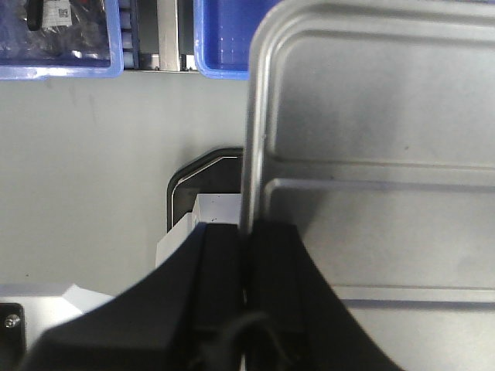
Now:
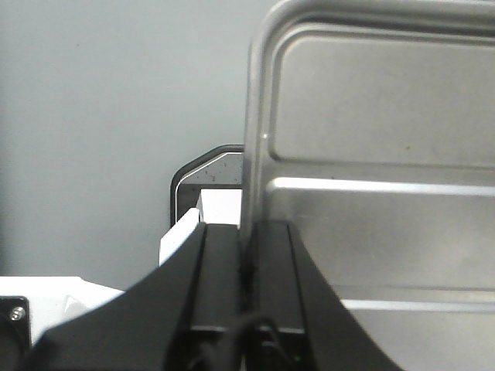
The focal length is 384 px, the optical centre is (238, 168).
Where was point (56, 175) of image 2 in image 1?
[52, 180]
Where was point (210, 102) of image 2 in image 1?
[205, 107]
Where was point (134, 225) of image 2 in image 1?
[130, 229]
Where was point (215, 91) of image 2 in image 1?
[209, 97]
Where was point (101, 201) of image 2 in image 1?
[97, 205]
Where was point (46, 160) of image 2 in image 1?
[42, 165]
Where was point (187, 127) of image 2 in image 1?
[182, 131]
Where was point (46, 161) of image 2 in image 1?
[42, 166]
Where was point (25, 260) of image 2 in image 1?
[21, 266]
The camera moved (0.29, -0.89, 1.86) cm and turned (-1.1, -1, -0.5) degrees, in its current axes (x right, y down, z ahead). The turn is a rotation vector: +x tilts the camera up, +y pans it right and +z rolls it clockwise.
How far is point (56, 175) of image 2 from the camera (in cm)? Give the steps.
Same point in image 1: (52, 180)
Lens distortion: small
Corrected for the turn = (52, 180) rotated by (1.1, 1, 0.5) degrees = (60, 171)
Parallax in x = 60 − 56 = 4 px, too small to triangulate
Depth by eye ≈ 98.3 cm
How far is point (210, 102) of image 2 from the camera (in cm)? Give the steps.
Same point in image 1: (205, 107)
Lens distortion: small
Corrected for the turn = (205, 107) rotated by (1.1, 1, 0.5) degrees = (212, 99)
Parallax in y = 99 − 102 = -3 px, too small to triangulate
Depth by eye ≈ 94.8 cm
